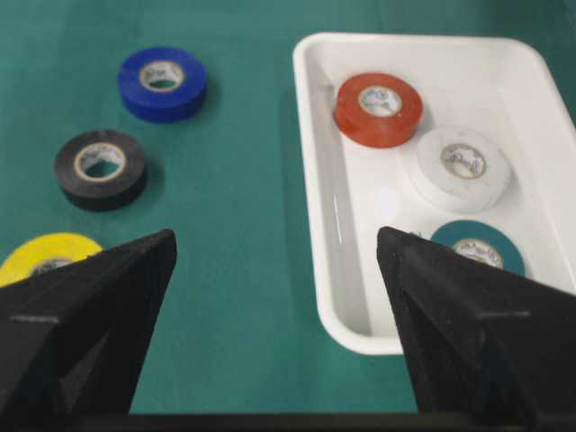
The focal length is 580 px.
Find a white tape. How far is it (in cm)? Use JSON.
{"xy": [461, 171], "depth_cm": 46.9}
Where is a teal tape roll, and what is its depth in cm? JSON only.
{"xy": [474, 240], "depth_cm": 41.6}
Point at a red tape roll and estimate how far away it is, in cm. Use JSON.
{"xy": [379, 107], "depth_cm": 49.4}
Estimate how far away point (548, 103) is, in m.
0.478
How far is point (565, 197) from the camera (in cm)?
44.8
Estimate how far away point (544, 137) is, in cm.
47.7
